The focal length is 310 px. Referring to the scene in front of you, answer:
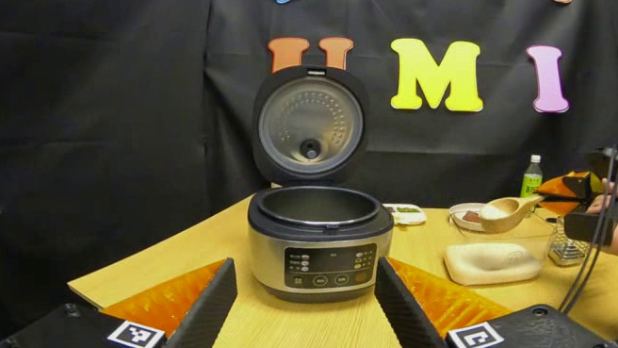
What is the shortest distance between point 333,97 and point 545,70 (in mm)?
941

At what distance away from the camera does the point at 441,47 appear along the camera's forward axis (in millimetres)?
953

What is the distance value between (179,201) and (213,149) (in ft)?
0.90

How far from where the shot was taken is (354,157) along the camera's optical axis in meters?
0.58

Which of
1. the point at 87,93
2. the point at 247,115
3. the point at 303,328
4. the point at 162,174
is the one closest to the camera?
the point at 303,328

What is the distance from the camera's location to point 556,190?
0.36m

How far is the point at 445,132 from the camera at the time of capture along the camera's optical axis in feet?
3.27

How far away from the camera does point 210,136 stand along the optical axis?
1152 millimetres

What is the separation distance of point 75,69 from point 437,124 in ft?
4.04

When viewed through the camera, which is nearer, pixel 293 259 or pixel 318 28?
pixel 293 259

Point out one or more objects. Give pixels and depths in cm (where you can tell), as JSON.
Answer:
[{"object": "glass rice container", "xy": [497, 255]}, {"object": "rice cooker", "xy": [320, 241], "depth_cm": 38.3}]

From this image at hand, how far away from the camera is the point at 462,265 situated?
0.46 metres

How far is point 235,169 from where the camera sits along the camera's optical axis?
1178 millimetres

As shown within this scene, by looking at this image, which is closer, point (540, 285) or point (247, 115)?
point (540, 285)

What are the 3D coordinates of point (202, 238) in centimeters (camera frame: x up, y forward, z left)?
(-17.6, 65.9, 24.8)

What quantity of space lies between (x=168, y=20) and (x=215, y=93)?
38.7cm

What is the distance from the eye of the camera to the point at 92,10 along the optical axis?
611 mm

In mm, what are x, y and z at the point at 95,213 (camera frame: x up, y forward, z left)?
(-175, 799, 695)
